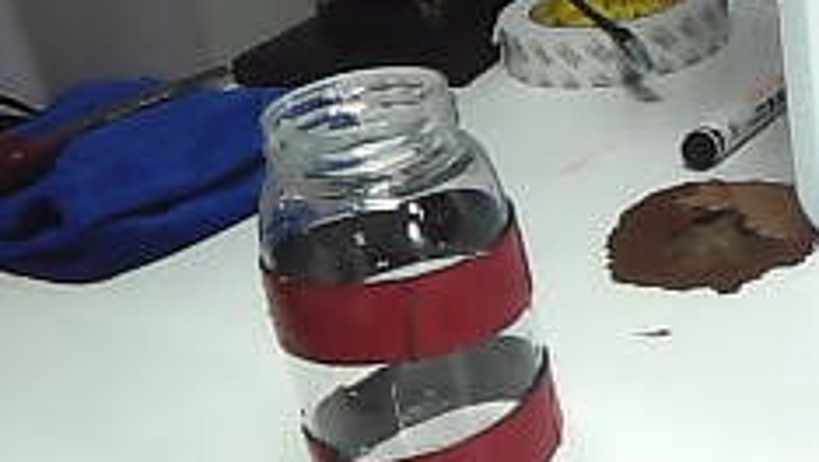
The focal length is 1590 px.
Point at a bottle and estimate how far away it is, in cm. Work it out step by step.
Position in the image: (386, 225)
Opposite edges: (294, 366), (529, 313)
Size in the image = √((529 - 294)² + (366 - 313)²) = 241 px
Physical size ≈ 5.8 cm
Distance = focal length · physical size / size in the image = 1590 · 5.8 / 241 = 38.3 cm
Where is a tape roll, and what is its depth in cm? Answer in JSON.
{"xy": [673, 8], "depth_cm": 77.2}
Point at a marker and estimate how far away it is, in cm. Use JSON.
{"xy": [726, 131], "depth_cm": 65.8}
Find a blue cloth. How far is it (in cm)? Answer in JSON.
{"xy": [152, 183], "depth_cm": 66.3}
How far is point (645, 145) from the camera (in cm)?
68.9
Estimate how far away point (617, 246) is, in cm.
59.8
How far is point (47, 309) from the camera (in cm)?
64.1
